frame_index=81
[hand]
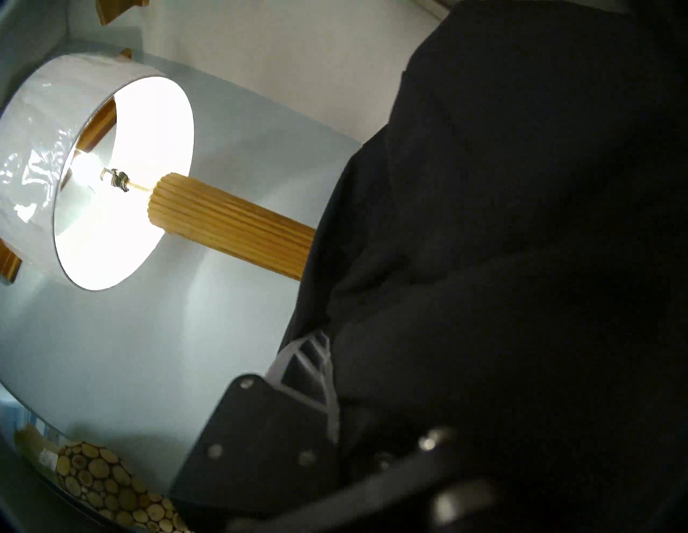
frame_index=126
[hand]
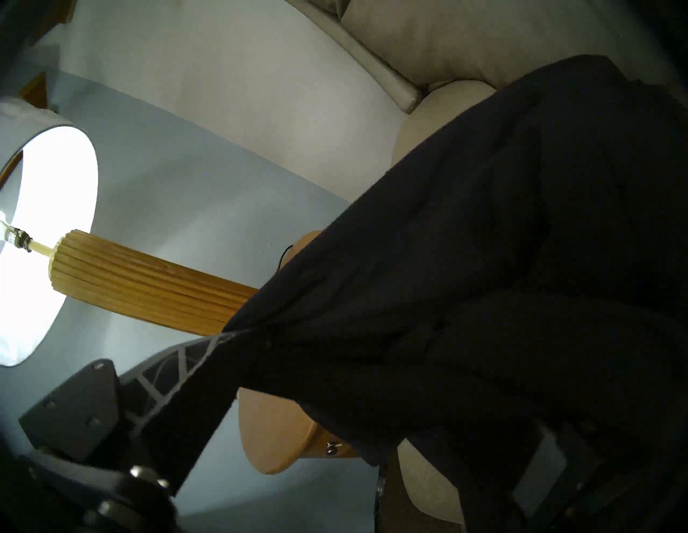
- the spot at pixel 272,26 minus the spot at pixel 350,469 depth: -6 inches
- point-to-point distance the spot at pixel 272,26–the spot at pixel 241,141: 20 inches
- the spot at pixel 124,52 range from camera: 29 inches
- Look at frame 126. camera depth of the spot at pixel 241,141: 44 inches
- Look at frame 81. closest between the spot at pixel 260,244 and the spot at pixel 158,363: The spot at pixel 260,244
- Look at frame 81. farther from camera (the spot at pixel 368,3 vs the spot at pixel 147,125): The spot at pixel 368,3
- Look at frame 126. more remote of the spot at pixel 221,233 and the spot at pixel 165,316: The spot at pixel 221,233
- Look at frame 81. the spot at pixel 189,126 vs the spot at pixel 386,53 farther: The spot at pixel 386,53
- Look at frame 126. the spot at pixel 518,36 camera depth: 9 inches
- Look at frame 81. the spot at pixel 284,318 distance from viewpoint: 34 inches
